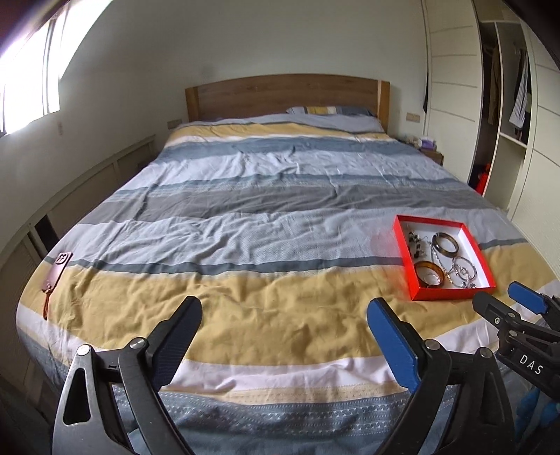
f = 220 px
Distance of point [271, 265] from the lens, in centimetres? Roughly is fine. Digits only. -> 39
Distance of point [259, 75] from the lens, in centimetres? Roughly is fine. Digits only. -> 144
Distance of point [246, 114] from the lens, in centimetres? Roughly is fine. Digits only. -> 163
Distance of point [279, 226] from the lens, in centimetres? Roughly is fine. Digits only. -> 48
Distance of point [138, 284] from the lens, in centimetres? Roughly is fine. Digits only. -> 34
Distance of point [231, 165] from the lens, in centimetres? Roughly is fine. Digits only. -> 84
